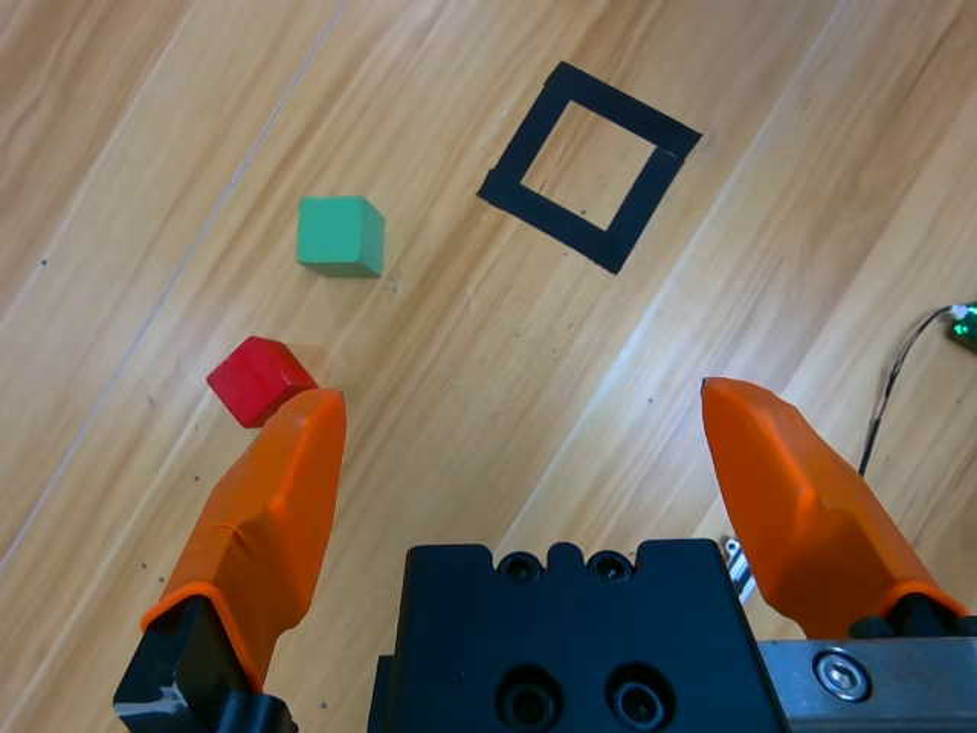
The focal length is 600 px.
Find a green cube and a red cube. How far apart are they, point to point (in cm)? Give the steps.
Green cube: pixel (339, 232), depth ≈ 35.4 cm
Red cube: pixel (258, 377), depth ≈ 35.3 cm
Offset across the image ≈ 9.8 cm
Depth offset = 35.4 − 35.3 = 0.1 cm
Total distance = √(offset across the image² + depth offset²) = √(9.8² + 0.1²) = 9.8 cm
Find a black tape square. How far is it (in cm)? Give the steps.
Location: (590, 164)
Opposite edges: (549, 233), (628, 95)
Size in the image = √((628 − 549)² + (233 − 95)²) = 159 px
True size ≈ 10.0 cm
Distance from the camera = focal length × true size / size in the image = 600 × 10.0 / 159 = 37.7 cm
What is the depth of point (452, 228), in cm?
38.6
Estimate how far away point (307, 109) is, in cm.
40.7
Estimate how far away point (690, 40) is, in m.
0.372
